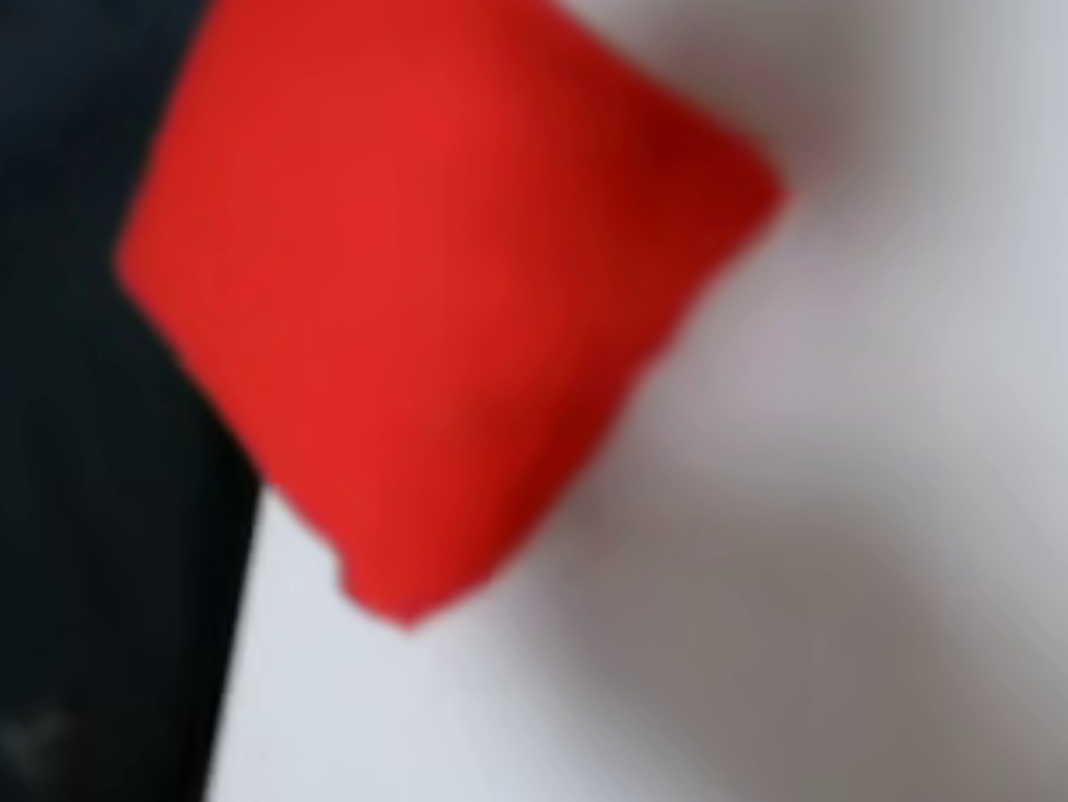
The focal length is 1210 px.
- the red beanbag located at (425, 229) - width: 9.5 cm
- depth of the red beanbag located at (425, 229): 18.9 cm
